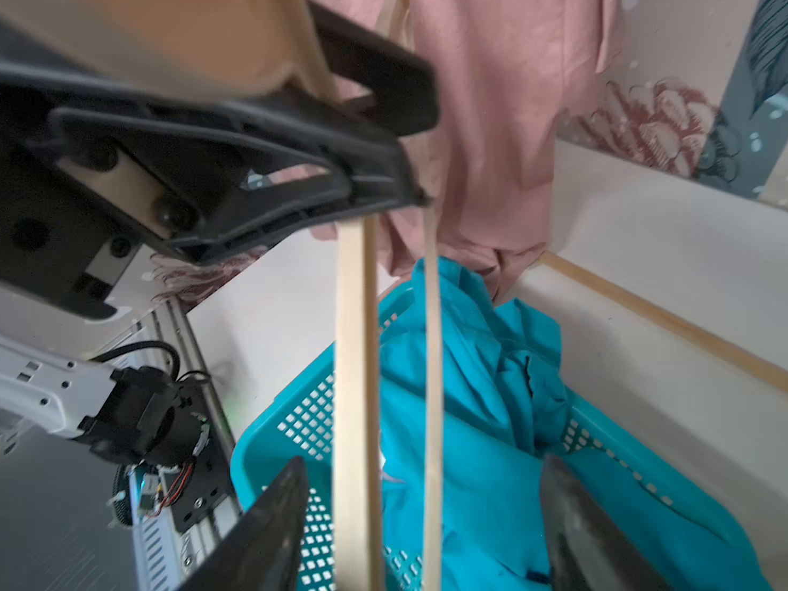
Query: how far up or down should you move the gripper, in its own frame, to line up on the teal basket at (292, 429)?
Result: Down by 230 millimeters
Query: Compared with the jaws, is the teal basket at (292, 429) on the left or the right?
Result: Left
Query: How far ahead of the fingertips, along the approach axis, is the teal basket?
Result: 209 millimeters
